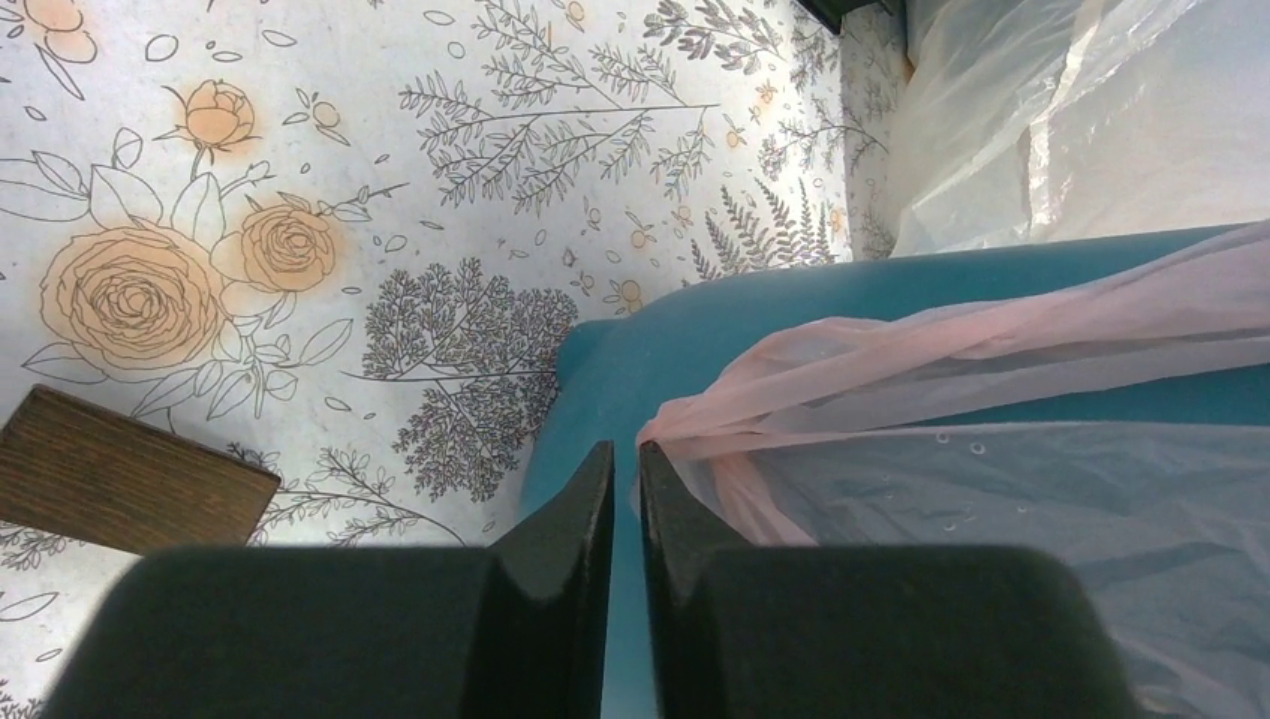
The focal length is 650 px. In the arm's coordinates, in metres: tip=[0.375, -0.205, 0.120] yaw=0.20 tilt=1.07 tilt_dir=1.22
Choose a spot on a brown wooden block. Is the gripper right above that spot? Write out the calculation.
Brown wooden block: pixel (117, 486)
Where the gripper would land: (421, 412)
Gap right in the picture ≈ -0.086 m
Gap up in the picture ≈ -0.011 m
Picture right, in the arm's axes = (cos(yaw), sin(yaw)) = (cos(0.20), sin(0.20)) = (0.980, 0.199)
Picture up, in the arm's axes = (-sin(yaw), cos(yaw)) = (-0.199, 0.980)
Move = gap right × picture right + gap up × picture up = -0.086 × (0.980, 0.199) + (-0.011) × (-0.199, 0.980) = (-0.082, -0.028) m
Target = tip + move = (0.375, -0.205) + (-0.082, -0.028) = (0.293, -0.233) m
Distance to move = √((-0.082)² + (-0.028)²) = 0.087 m
Lined up (within 0.02 m)? 0.087 ≥ 0.02, so no
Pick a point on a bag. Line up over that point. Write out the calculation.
Bag: pixel (1135, 498)
Where the gripper would land: (421, 412)
Gap right in the picture ≈ 0.049 m
Gap up in the picture ≈ -0.005 m
Picture right, in the arm's axes = (cos(yaw), sin(yaw)) = (cos(0.20), sin(0.20)) = (0.980, 0.199)
Picture up, in the arm's axes = (-sin(yaw), cos(yaw)) = (-0.199, 0.980)
Move = gap right × picture right + gap up × picture up = 0.049 × (0.980, 0.199) + (-0.005) × (-0.199, 0.980) = (0.049, 0.005) m
Target = tip + move = (0.375, -0.205) + (0.049, 0.005) = (0.424, -0.200) m
Distance to move = √(0.049² + 0.005²) = 0.049 m
Already lined up (within 0.02 m)? 0.049 ≥ 0.02, so no
